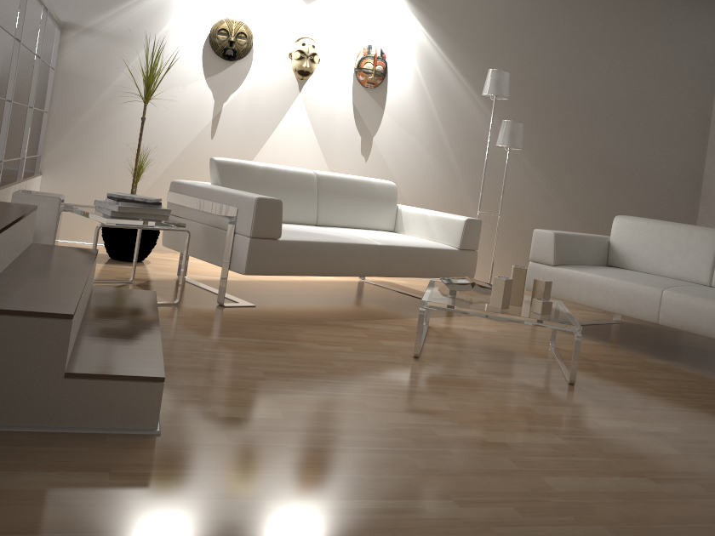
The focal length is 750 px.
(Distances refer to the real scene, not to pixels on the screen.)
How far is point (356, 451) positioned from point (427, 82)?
4159 mm

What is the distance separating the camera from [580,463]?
231 centimetres

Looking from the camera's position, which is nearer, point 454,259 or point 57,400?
point 57,400

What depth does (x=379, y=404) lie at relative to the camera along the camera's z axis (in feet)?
8.56

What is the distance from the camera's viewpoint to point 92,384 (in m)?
2.03

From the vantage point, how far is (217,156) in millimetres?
5434

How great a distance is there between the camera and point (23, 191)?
328 cm

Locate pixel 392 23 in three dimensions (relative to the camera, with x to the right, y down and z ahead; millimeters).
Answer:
(273, -1905, 5625)

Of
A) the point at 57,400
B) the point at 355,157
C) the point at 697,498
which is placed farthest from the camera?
the point at 355,157

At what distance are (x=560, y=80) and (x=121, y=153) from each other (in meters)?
3.57

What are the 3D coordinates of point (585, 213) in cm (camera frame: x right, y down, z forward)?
(197, -47, 637)

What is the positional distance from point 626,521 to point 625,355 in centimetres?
225

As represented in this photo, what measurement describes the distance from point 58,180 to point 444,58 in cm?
301

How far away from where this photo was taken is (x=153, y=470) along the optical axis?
1.87 meters

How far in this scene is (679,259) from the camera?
4544 mm

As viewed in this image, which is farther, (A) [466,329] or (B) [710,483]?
(A) [466,329]

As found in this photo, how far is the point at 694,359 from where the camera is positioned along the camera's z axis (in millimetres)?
4210

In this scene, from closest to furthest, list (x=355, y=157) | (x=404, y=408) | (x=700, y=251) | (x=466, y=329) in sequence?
(x=404, y=408), (x=466, y=329), (x=700, y=251), (x=355, y=157)

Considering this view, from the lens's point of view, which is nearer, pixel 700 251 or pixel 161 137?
pixel 700 251

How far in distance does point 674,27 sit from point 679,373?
3887 mm

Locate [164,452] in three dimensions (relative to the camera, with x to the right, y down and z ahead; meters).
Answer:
(-0.48, 0.46, 1.98)

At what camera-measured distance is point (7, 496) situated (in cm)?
165

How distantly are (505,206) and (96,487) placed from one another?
4850mm
